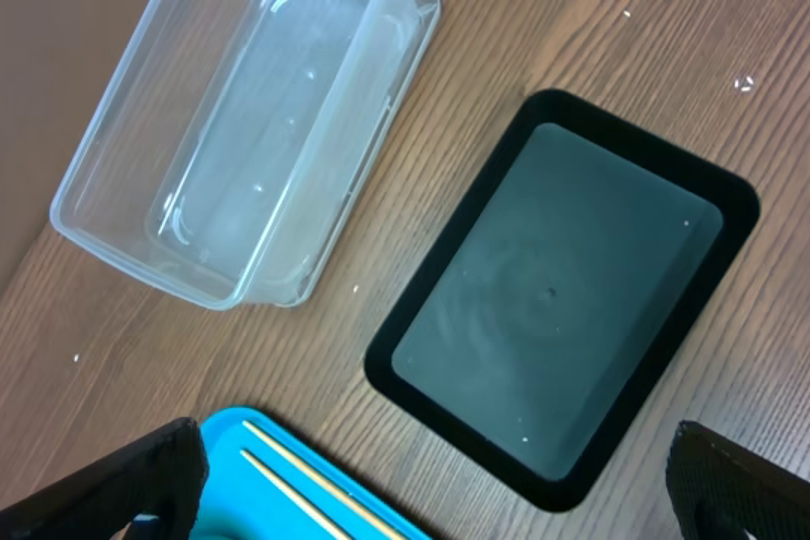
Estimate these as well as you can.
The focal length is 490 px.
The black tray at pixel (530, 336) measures 20 centimetres across.
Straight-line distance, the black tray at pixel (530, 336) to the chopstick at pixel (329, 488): 21 centimetres.
